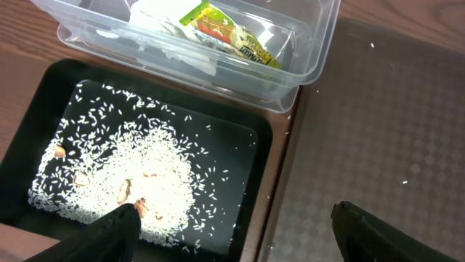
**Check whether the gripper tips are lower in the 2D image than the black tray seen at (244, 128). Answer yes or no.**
Yes.

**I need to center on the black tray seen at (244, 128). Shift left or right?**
Right.

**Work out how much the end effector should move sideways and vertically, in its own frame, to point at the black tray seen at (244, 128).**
Right by 0.5 in / down by 2.4 in.

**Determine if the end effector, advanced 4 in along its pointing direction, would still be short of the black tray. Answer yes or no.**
Yes.

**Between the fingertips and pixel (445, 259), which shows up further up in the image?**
The fingertips.

